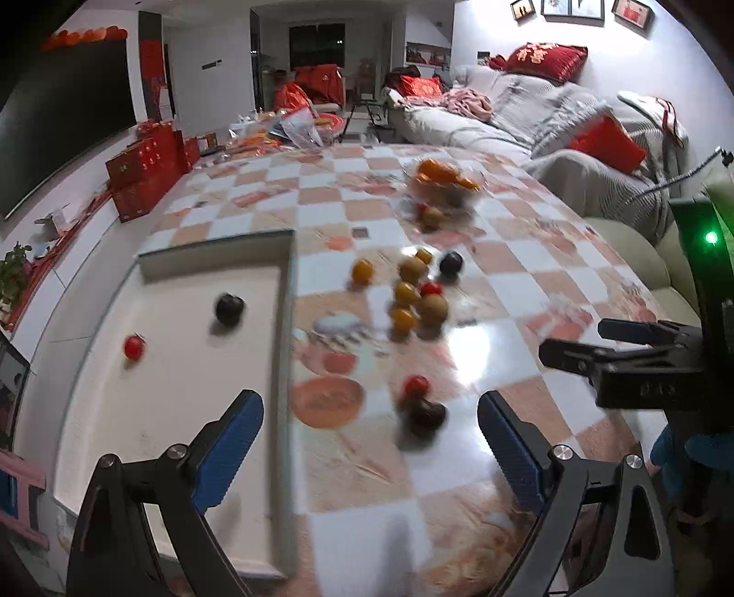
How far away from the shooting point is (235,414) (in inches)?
3.53

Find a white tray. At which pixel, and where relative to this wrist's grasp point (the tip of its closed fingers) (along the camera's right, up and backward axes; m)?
[183,404], offset (-0.141, -0.034, -0.042)

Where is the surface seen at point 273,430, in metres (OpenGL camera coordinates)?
(-0.064, -0.078, -0.170)

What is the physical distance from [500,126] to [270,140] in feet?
5.04

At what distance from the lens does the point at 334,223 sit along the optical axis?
0.35m

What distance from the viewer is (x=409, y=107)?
1.88 meters

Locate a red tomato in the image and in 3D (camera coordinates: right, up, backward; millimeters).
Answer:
[417,385], at (32, -48, -187)

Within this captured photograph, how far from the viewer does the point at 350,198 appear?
399mm

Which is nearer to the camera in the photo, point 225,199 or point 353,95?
point 225,199

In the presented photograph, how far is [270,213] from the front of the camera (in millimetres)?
369

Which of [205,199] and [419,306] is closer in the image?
[419,306]

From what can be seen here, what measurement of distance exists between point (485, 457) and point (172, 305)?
31.4 centimetres

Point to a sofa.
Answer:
(528, 138)

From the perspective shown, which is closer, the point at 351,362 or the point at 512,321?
the point at 351,362

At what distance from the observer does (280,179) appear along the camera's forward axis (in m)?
0.46

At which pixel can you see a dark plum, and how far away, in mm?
[427,416], 168 mm

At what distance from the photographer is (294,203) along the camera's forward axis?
15.28 inches

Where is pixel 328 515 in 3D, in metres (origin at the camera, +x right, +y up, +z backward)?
(-0.025, -0.120, -0.136)

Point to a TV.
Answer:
(59,120)

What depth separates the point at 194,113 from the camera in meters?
2.91

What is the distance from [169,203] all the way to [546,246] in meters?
2.38

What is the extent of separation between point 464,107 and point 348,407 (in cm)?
222.4
